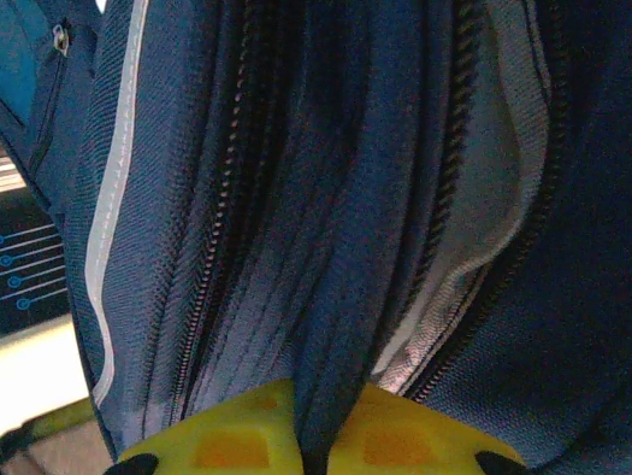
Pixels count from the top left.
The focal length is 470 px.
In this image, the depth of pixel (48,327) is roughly 50.3 cm.
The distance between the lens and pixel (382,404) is 7.8 cm.
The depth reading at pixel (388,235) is 6.6 cm.
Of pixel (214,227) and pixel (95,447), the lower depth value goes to pixel (214,227).
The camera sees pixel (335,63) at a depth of 7.5 cm.
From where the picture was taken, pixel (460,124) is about 6.6 cm away.
